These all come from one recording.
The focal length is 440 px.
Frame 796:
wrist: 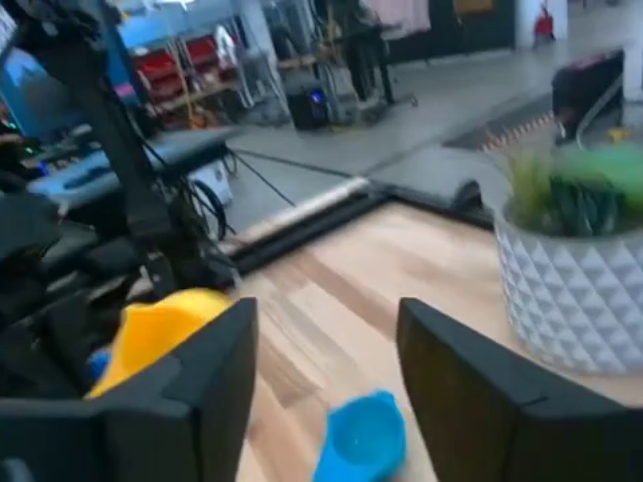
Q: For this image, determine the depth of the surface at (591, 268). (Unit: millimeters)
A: 322
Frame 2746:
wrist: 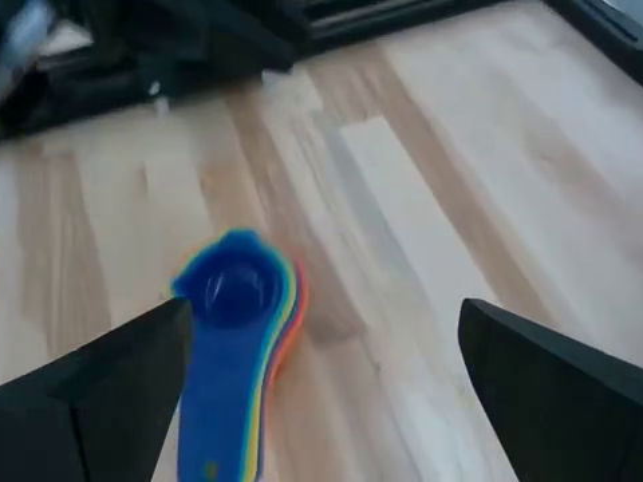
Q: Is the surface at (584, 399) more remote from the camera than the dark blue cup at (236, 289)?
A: no
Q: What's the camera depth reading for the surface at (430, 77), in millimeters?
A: 426
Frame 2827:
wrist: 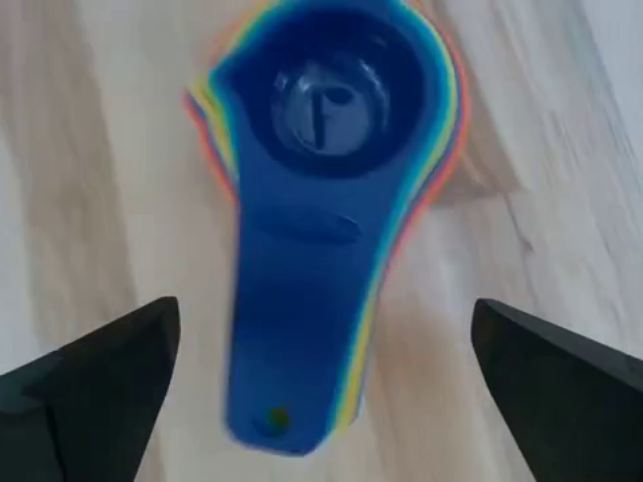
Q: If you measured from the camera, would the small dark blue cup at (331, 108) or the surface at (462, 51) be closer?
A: small dark blue cup at (331, 108)
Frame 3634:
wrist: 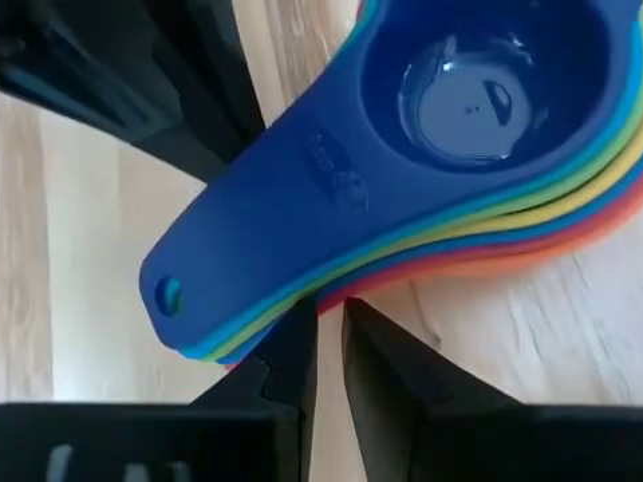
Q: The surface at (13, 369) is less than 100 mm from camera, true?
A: no
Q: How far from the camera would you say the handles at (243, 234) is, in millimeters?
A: 104
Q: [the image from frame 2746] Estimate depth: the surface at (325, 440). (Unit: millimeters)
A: 262
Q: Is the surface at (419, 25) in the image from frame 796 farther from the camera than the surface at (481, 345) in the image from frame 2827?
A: yes
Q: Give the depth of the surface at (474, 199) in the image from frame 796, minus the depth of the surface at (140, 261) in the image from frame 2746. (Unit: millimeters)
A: 333
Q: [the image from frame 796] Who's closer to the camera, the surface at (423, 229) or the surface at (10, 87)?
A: surface at (423, 229)
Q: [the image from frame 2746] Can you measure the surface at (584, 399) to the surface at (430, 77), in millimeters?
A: 404
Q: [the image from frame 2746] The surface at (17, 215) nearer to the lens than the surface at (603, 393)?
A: no
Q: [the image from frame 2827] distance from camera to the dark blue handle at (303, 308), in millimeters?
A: 111
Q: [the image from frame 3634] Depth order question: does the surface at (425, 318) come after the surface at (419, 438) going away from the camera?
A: yes
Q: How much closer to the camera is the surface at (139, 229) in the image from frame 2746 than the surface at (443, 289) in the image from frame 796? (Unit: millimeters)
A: 179
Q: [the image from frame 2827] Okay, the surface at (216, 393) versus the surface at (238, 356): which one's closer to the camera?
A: surface at (238, 356)
